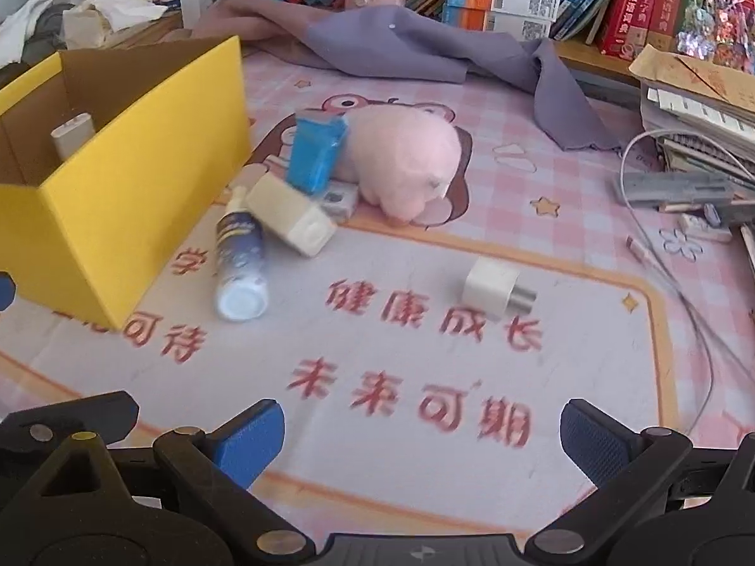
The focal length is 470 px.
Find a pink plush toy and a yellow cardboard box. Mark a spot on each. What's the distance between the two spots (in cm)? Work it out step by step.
Pink plush toy: at (401, 152), depth ≈ 30.6 cm
Yellow cardboard box: at (85, 232), depth ≈ 21.4 cm
Offset across the image ≈ 18.4 cm
Depth offset = 30.6 − 21.4 = 9.2 cm
Straight-line distance = √(offset across the image² + depth offset²) = √(18.4² + 9.2²) = 20.6 cm
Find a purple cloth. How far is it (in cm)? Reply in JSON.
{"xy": [384, 40], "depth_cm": 49.6}
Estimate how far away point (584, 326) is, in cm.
29.6
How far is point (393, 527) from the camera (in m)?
0.206
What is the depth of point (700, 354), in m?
0.285
